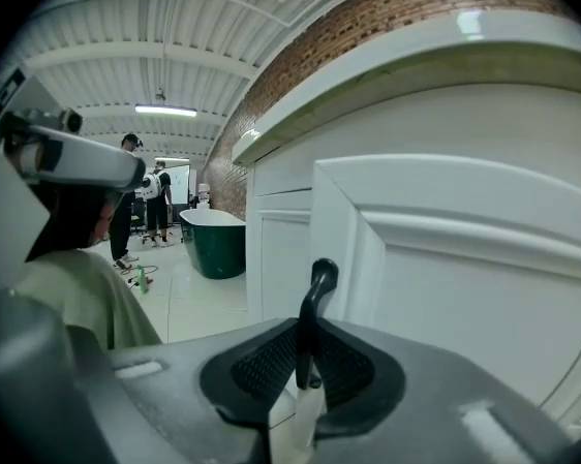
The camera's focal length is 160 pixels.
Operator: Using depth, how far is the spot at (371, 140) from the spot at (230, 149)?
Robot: 278 cm.
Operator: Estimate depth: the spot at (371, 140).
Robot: 14 cm.
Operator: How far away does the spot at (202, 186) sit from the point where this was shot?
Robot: 331 cm.
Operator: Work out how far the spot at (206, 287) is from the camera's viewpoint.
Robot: 122 cm.
